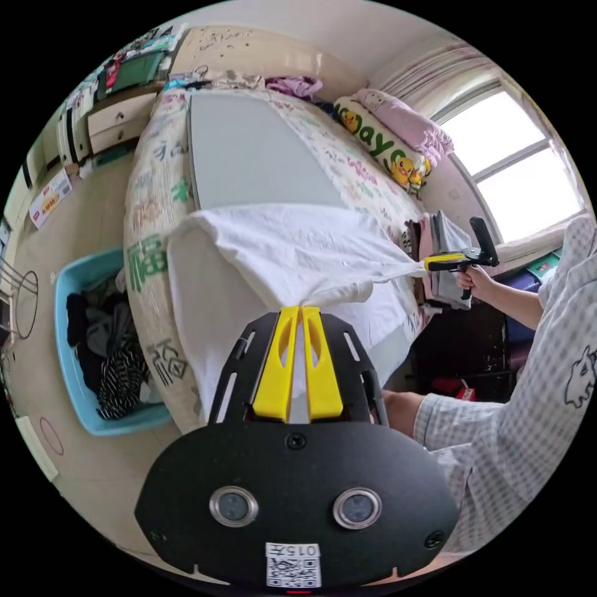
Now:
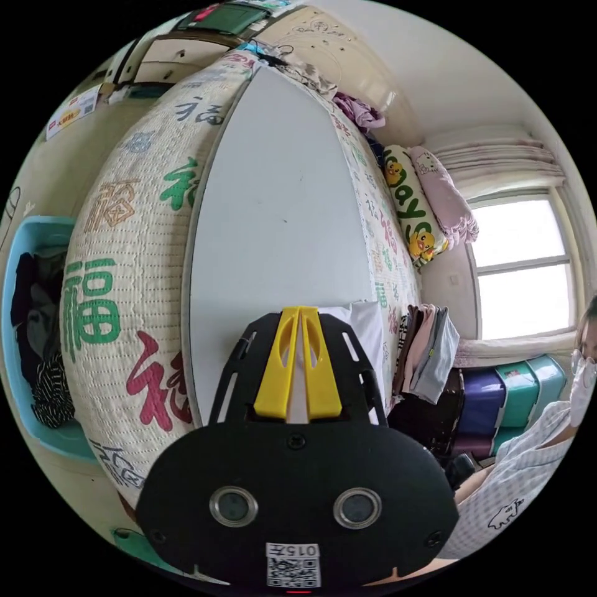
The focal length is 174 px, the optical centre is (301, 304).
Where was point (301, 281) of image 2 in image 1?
[275, 213]
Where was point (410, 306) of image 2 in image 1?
[406, 222]
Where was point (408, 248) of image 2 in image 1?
[394, 180]
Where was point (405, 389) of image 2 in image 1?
[428, 296]
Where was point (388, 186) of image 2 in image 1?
[352, 134]
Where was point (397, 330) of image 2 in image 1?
[401, 245]
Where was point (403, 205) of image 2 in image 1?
[371, 144]
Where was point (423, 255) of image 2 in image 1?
[411, 180]
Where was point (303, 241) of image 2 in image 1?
[270, 191]
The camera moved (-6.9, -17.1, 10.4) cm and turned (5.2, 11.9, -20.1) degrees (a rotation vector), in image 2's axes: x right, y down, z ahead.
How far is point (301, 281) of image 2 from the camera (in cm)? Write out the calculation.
Match in image 1: (275, 213)
Lens distortion: too large to triangulate
Depth by eye ≈ 29.2 cm
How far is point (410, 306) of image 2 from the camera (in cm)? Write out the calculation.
Match in image 1: (406, 222)
Lens distortion: too large to triangulate
Depth by eye ≈ 75.1 cm
